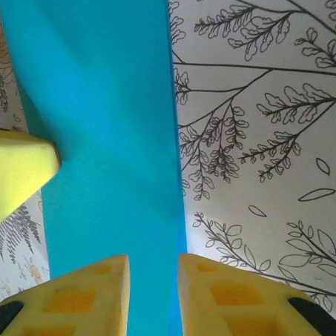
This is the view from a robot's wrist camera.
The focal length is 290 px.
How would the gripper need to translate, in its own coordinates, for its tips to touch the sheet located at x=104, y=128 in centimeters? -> left: 2.0, then up: 3.1, then forward: 4.6
